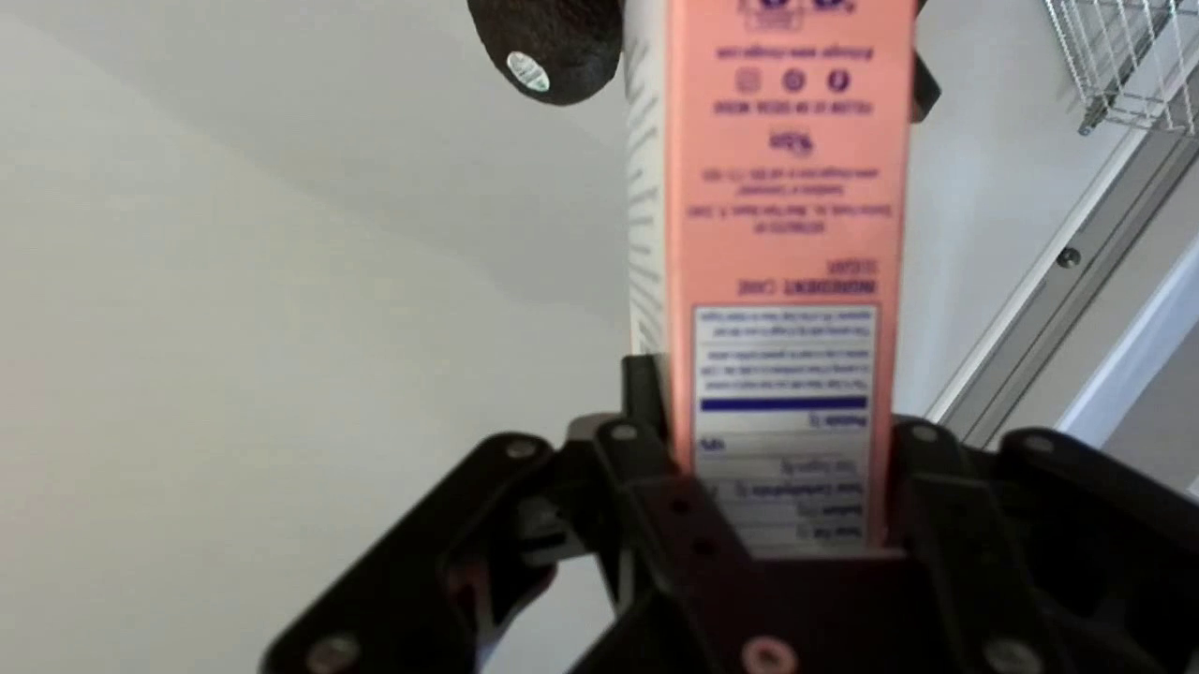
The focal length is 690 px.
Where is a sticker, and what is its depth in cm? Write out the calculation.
Location: (526, 68)
Edge pixels: (510, 53), (546, 90)
Span in the image = sqrt((546 - 510)**2 + (90 - 53)**2) = 52 px
Actual span ~ 2.4 cm
Distance = focal length * actual span / span in the image = 690 * 2.4 / 52 = 31.8 cm
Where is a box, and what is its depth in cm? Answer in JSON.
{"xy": [768, 80], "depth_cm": 10.7}
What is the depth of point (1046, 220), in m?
1.317
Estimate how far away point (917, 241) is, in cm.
110.4
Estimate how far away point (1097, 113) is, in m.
1.164
